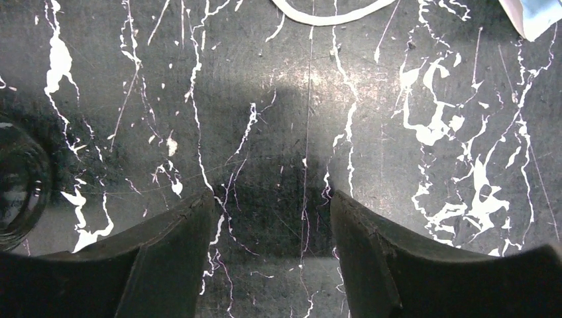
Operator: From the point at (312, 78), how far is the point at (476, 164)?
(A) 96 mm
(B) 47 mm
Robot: A
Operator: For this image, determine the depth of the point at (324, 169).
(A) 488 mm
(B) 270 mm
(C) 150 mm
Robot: C
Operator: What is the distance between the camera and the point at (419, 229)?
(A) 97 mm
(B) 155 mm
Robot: B
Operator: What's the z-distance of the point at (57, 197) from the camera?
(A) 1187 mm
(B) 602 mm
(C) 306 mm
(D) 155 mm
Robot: D
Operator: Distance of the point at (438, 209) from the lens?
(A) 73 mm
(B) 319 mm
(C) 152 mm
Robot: C
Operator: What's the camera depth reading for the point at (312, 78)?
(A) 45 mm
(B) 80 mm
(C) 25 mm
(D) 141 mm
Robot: D
